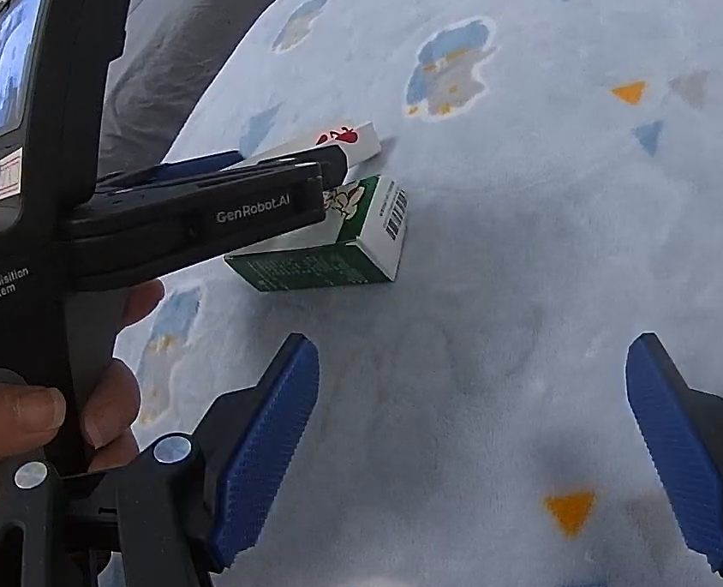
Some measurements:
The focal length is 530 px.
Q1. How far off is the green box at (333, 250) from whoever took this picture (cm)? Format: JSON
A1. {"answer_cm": 20.9}

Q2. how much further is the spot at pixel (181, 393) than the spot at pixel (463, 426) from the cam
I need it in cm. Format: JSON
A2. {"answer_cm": 9.1}

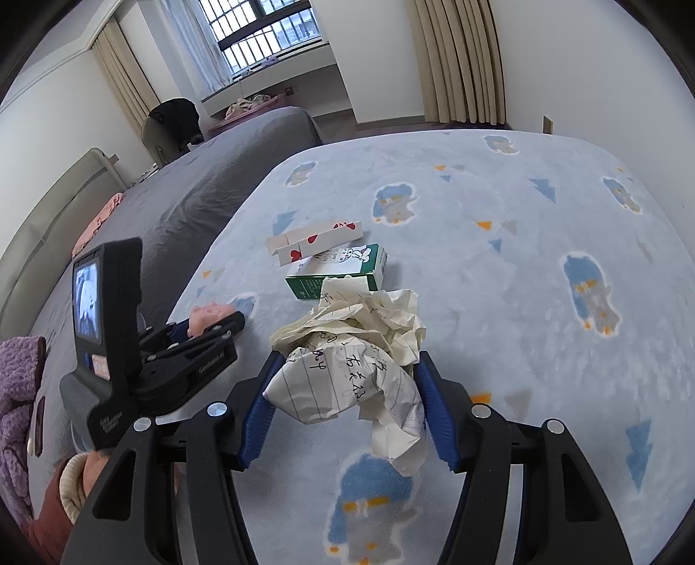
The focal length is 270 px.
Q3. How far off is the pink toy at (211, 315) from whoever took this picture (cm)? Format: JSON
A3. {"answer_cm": 21.8}

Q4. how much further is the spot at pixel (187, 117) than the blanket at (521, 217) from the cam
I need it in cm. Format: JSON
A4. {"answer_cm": 116.1}

